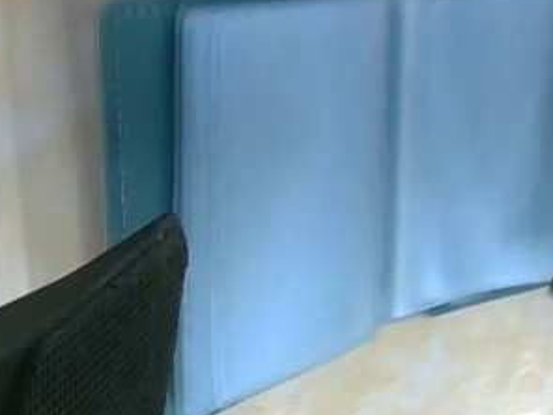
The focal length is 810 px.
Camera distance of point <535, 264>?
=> About 25.0 centimeters.
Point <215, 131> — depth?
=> About 16.9 centimeters.
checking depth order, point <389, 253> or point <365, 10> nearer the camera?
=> Point <365, 10>.
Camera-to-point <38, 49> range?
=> About 18.2 centimeters.
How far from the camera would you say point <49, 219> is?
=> About 19.7 centimeters.
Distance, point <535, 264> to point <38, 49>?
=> About 15.9 centimeters.
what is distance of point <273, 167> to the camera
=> About 18.2 centimeters.
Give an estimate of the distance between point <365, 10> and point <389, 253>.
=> About 7.1 centimeters.
